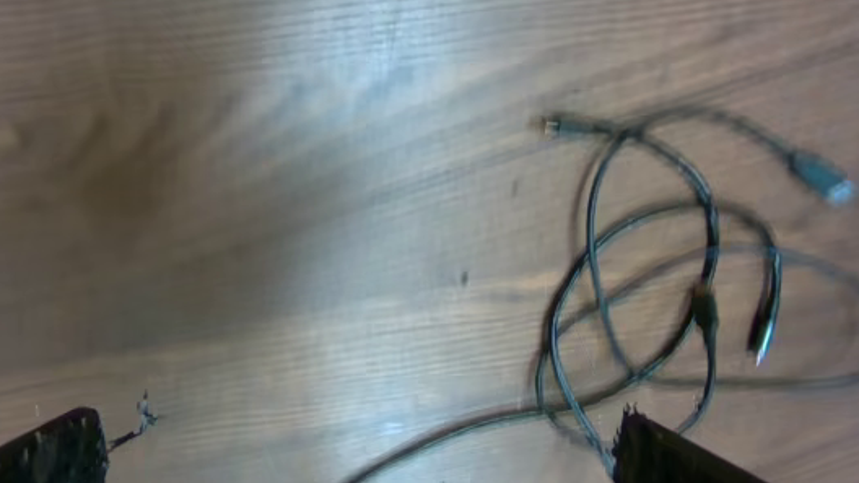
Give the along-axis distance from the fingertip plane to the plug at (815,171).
Roughly 8.9 inches.
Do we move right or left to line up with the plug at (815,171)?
Right.
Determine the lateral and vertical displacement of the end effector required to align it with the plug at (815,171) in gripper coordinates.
10.4 inches right, 0.8 inches down.
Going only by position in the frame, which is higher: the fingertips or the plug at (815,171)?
The plug at (815,171).
